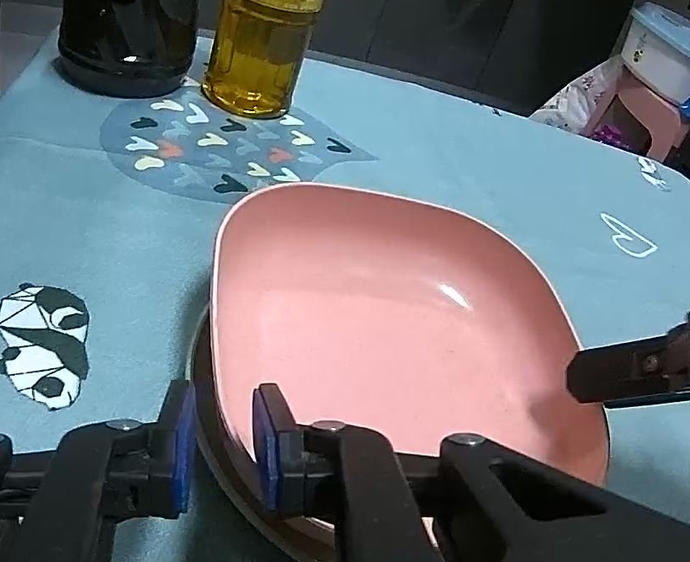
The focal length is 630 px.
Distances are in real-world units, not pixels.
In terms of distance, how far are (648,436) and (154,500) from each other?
23.9cm

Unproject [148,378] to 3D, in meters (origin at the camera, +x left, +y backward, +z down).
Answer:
(0.062, -0.194, 0.032)

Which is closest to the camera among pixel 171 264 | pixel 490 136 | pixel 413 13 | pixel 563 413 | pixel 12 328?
pixel 12 328

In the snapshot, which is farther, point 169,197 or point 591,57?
point 591,57

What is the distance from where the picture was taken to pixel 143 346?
0.662 feet

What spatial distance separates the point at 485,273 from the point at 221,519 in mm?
137

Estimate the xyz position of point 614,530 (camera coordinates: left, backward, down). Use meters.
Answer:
(-0.035, -0.070, 0.031)

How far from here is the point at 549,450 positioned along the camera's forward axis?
203 mm

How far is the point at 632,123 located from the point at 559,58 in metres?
0.528

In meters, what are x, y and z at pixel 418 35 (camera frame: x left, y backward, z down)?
(-0.203, -1.506, -0.608)

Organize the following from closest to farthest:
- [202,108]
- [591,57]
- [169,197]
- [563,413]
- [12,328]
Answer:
1. [12,328]
2. [563,413]
3. [169,197]
4. [202,108]
5. [591,57]

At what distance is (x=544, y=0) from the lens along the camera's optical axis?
1471 mm

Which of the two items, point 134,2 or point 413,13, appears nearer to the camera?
point 134,2

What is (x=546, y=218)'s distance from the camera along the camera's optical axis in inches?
14.59

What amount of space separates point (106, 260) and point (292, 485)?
6.06 inches

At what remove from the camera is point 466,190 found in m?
0.358

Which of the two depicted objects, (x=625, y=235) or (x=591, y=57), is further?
(x=591, y=57)

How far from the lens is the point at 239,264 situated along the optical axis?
0.680 ft

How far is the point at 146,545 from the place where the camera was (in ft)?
0.505

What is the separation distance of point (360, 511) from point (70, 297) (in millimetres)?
163

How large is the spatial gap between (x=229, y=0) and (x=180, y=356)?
7.78 inches

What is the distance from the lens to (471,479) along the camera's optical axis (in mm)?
87

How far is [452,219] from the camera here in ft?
0.791
